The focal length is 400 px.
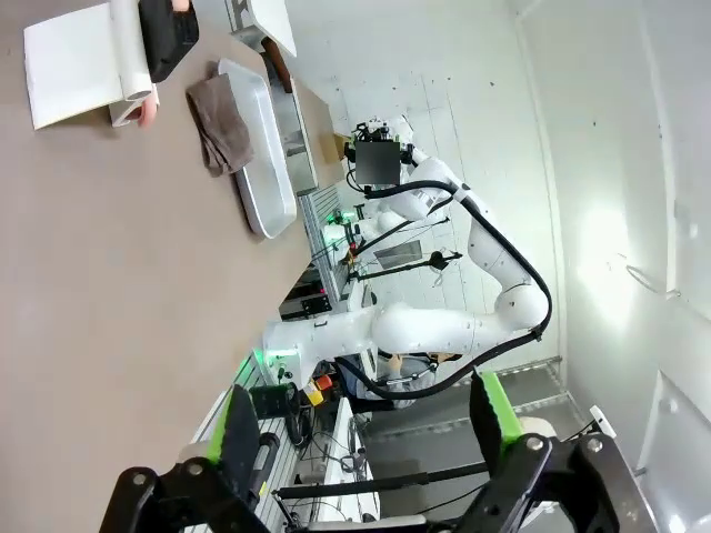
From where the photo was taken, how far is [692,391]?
1817 mm

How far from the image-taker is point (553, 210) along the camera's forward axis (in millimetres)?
3653

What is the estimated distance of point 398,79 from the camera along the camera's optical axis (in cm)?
337.3

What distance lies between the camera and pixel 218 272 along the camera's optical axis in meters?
0.567

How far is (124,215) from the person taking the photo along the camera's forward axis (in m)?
0.365

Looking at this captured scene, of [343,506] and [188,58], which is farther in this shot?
[343,506]

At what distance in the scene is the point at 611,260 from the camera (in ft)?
8.873

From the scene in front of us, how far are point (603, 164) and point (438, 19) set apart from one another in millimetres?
2023

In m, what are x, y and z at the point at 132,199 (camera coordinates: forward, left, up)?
(0.382, 0.251, 0.096)

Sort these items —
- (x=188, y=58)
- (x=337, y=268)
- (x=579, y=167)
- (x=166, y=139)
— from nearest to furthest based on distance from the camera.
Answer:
(x=166, y=139) → (x=188, y=58) → (x=337, y=268) → (x=579, y=167)

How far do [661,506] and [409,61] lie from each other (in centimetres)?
437.4

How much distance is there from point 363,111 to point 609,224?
236.2 centimetres

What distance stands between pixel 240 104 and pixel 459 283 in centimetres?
344.0

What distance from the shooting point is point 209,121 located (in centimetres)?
56.9

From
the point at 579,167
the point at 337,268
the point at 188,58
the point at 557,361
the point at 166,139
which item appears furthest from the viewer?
the point at 557,361

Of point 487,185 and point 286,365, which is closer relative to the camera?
point 286,365

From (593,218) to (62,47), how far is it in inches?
134.16

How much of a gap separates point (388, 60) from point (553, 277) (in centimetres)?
274.8

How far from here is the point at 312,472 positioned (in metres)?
1.002

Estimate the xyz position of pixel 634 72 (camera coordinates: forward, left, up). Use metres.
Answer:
(1.746, -1.608, 1.273)

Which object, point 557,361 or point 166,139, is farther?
point 557,361

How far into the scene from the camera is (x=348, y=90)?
3.438 metres

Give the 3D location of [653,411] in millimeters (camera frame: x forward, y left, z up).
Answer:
(2317, -2138, -911)
